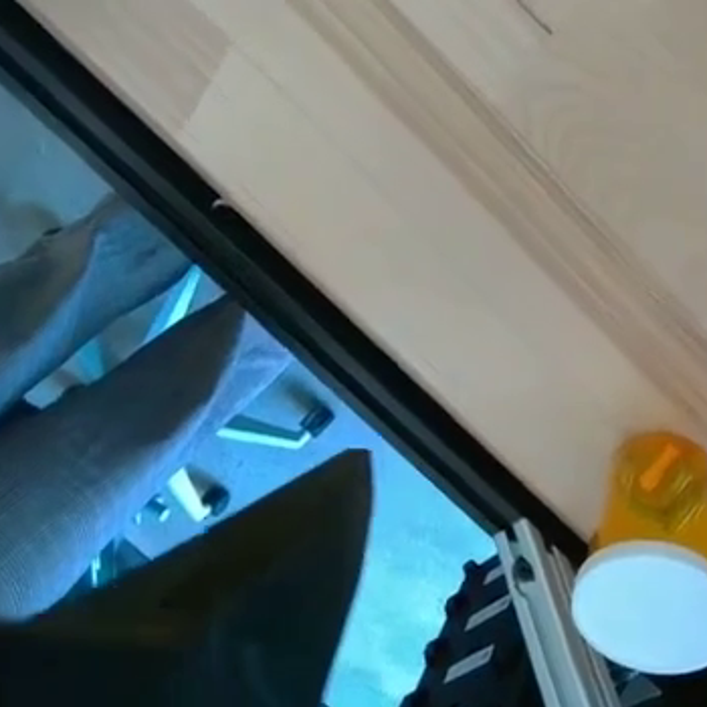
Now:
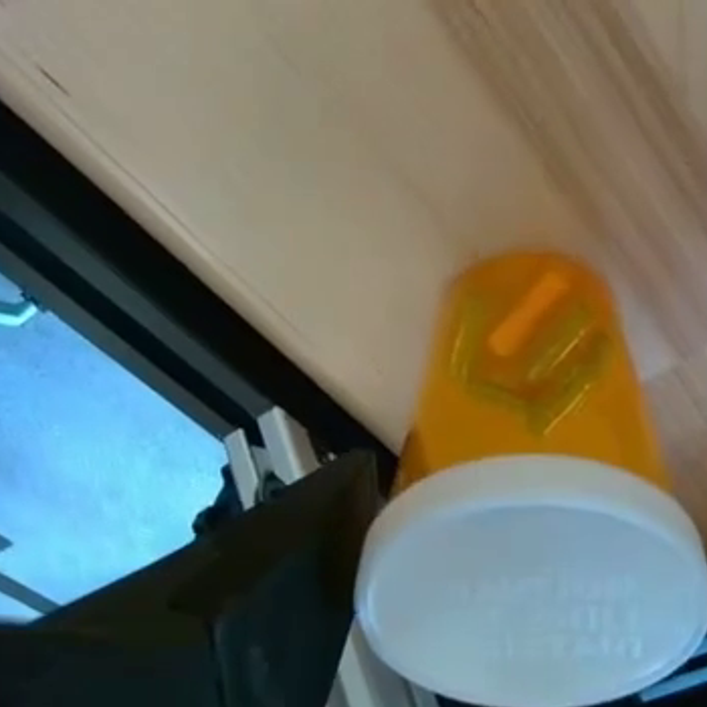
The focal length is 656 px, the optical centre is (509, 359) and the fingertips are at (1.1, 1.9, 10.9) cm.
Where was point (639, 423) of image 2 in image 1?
out of view
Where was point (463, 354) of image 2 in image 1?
[625, 487]
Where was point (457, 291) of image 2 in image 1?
[621, 455]
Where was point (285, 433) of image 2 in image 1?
[528, 533]
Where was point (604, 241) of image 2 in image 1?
[702, 429]
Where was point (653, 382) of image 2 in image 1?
out of view
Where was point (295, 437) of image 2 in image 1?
[534, 536]
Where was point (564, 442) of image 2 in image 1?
[680, 538]
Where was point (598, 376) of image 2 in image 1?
[701, 503]
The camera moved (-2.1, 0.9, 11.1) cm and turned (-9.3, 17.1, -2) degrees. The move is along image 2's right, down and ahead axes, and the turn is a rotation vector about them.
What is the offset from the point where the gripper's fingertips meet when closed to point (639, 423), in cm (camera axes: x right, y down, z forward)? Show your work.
Match in image 1: out of view, so can't triangulate
Estimated depth ~ 10.5 cm
Right of the camera = (x - centre x) * depth / focal length = (639 - 509) * 10.5 / 656 = 2.1 cm
Down from the camera = (y - centre y) * depth / focal length = (423 - 359) * 10.5 / 656 = 1.0 cm
Offset = (right, down, depth) - fingertips = (2.1, 1.0, 10.5) - (1.1, 1.9, 10.9) = (1.0, -0.9, -0.4) cm
Is that point where the fingertips would close? yes
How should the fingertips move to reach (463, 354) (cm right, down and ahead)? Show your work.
Match in image 1: (625, 487)
Lens distortion: small
Corrected for the turn = (625, 487) rotated by (9.3, -17.1, 2) degrees = (424, 378)
Shift in x = 424 - 463 = -39 px
Pixels from centre = 424 - 509 = -85 px
Depth = (focal length * move right - pixels from centre * move ahead) / shift = (656 * (-2.1) - (-85) * 11.1) / (-39) = (-1377.6 - (-943.5)) / (-39) = -434.1 / (-39) = 11.1 cm
Right of the camera = (x - centre x) * depth / focal length = (463 - 509) * 11.1 / 656 = -0.8 cm
Down from the camera = (y - centre y) * depth / focal length = (354 - 359) * 11.1 / 656 = -0.1 cm
Offset = (right, down, depth) - fingertips = (-0.8, -0.1, 11.1) - (1.1, 1.9, 10.9) = (-1.9, -2.0, 0.2) cm
Is that point where the fingertips would close? maybe
